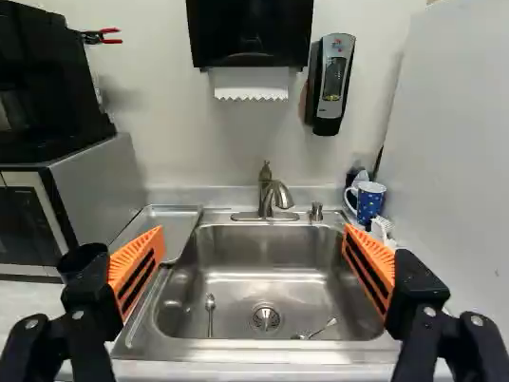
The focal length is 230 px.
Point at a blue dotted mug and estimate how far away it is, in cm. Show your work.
Position in the image: (370, 193)
Endpoints: (357, 182), (378, 214)
Apparent size = √((378 - 357)² + (214 - 182)²) = 38 px
True size ≈ 12.7 cm
Distance from the camera = focal length · true size / apparent size = 230 · 12.7 / 38 = 76.9 cm
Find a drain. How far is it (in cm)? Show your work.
Position in the image: (265, 317)
Endpoints: (253, 313), (279, 325)
Apparent size = √((279 - 253)² + (325 - 313)²) = 29 px
True size ≈ 8.9 cm
Distance from the camera = focal length · true size / apparent size = 230 · 8.9 / 29 = 70.6 cm
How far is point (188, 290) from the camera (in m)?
0.709
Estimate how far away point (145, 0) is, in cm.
69.1
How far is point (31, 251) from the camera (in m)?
0.550
